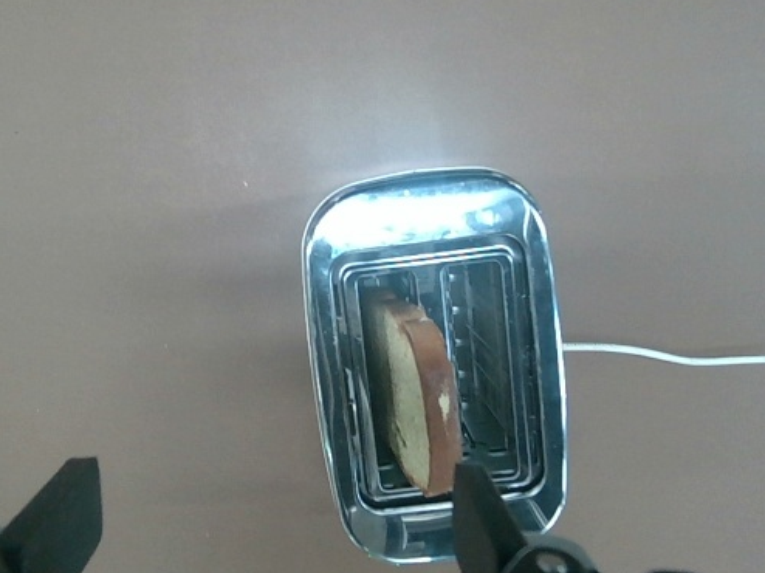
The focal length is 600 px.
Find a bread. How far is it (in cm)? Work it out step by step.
Pixel: (414, 383)
Endpoints: (404, 303), (425, 492)
Size in the image = √((425 - 404)² + (492 - 303)²) = 190 px
Real size ≈ 10.8 cm
Distance = focal length × real size / size in the image = 600 × 10.8 / 190 = 34.1 cm
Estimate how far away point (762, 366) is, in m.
0.55
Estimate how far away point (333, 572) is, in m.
0.58
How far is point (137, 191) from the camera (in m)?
0.55
